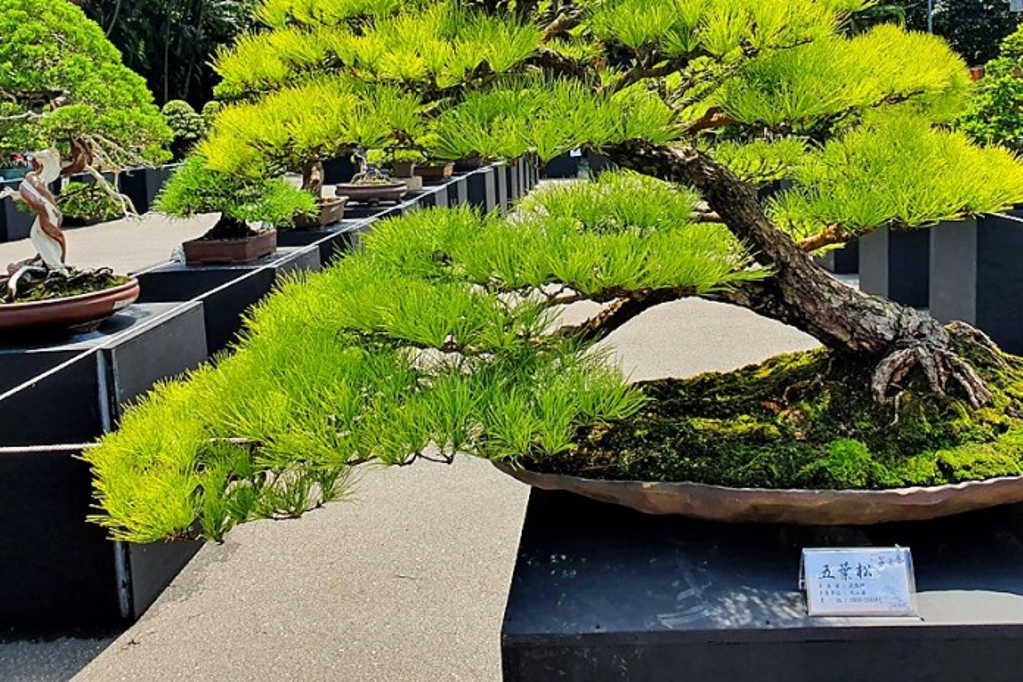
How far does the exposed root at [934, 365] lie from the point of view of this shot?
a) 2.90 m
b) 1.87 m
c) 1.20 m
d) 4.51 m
b) 1.87 m
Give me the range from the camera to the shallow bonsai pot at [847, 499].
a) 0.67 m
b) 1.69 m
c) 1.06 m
b) 1.69 m
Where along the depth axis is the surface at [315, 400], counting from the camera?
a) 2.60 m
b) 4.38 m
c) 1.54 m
c) 1.54 m
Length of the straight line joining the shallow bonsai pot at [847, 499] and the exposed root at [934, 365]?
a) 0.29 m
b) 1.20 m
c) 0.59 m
a) 0.29 m
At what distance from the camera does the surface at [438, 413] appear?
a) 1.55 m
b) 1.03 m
a) 1.55 m
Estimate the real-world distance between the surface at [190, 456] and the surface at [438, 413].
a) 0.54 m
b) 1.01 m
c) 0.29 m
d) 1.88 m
c) 0.29 m
